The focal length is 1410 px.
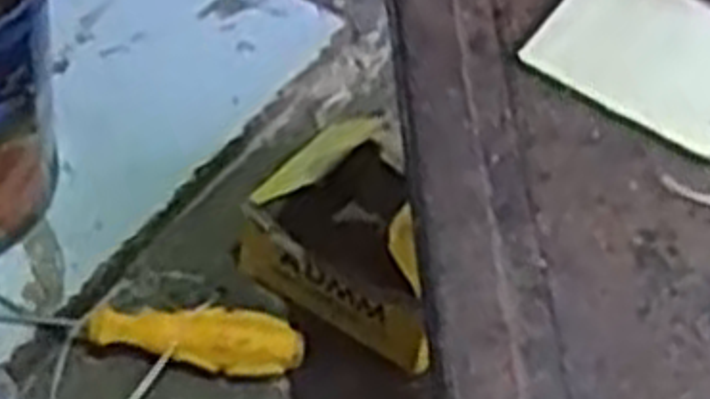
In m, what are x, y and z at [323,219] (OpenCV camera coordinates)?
(-0.018, 0.011, 0.789)

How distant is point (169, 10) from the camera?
0.874 meters

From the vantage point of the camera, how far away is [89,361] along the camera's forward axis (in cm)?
69.4

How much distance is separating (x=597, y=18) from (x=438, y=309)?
0.518ft

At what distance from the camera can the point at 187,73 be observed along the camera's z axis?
2.755 feet

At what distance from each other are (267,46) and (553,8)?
332 millimetres

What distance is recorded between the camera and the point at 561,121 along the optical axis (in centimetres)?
51.3

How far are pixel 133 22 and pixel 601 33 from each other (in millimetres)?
387

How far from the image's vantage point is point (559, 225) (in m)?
0.478

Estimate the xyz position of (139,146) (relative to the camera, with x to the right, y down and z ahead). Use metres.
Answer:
(-0.123, -0.030, 0.797)

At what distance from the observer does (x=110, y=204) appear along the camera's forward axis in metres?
0.768

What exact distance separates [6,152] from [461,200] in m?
0.281

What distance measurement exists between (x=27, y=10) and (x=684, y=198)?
0.983 feet

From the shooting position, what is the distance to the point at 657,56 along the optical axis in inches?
21.07

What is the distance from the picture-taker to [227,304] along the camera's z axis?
2.423 ft

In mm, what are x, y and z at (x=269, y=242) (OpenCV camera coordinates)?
(-45, 23, 742)

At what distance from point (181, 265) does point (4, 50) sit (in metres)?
0.174

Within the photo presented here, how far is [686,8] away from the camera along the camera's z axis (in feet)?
1.838
